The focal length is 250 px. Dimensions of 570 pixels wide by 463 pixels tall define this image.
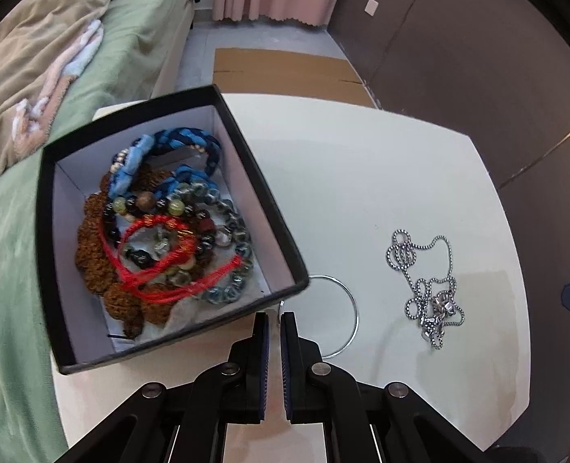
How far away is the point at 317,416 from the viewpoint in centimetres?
5.9

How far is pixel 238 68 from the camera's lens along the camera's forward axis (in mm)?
892

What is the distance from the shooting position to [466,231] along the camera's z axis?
0.192 m

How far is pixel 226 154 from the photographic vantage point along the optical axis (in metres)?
0.128

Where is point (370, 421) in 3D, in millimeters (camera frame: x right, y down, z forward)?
(28, 58, 58)

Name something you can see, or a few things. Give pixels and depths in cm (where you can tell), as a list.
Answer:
- dark wall (474,53)
- white table (352,155): 19.2 cm
- black jewelry box (254,167): 10.0 cm
- silver chain necklace (429,289)
- thin silver bangle (355,309)
- beige blanket (18,73)

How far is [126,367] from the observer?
0.336 feet

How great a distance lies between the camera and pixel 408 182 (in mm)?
195

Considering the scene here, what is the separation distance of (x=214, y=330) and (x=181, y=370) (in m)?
0.029

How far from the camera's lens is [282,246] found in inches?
3.81

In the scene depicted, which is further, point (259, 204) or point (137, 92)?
point (137, 92)

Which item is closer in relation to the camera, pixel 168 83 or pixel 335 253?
pixel 335 253

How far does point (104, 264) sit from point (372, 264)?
0.157 meters

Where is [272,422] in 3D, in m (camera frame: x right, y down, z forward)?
(-0.006, 0.105, 0.109)

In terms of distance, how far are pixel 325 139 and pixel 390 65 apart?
966mm

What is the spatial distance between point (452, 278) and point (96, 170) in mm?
260

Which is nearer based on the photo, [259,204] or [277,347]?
[259,204]

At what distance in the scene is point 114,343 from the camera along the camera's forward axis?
0.102 metres
